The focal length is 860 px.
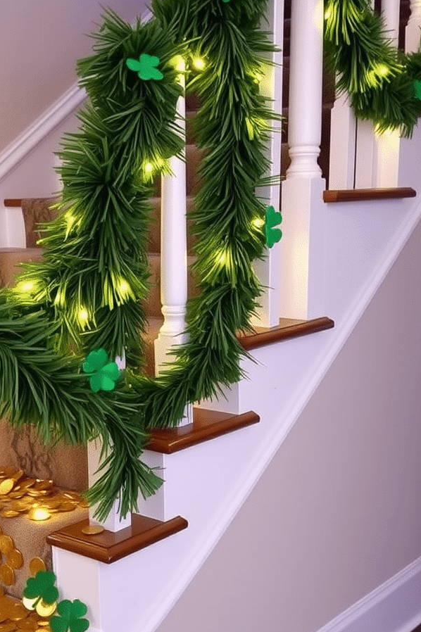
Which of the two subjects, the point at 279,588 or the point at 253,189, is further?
the point at 279,588

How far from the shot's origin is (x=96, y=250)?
4.62 feet

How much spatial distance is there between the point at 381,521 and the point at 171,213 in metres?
1.22

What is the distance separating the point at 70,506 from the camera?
1.71 meters

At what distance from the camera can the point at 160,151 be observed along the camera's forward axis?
4.78 ft

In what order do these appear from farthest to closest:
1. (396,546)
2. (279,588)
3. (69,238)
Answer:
1. (396,546)
2. (279,588)
3. (69,238)

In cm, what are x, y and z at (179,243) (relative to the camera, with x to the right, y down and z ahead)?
(-6, -14, 162)

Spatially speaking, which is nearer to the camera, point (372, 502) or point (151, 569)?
point (151, 569)

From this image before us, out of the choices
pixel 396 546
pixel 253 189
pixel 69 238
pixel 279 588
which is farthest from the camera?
pixel 396 546

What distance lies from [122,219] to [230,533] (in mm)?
765

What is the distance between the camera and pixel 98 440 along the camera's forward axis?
1505 mm

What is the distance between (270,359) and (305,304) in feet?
0.57

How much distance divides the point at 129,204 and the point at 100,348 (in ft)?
0.81

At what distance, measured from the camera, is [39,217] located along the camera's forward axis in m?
2.40

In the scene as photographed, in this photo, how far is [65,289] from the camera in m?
1.42

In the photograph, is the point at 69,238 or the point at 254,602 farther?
the point at 254,602

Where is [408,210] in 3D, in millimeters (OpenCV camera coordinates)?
(517, -275, 2297)

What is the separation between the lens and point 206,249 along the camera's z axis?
5.45ft

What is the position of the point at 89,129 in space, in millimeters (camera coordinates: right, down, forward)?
(-199, -304, 1405)

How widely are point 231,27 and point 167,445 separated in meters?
0.77

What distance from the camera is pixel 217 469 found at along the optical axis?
1.76m

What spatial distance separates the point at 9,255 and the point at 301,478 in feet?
3.04

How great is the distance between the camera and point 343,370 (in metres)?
2.12
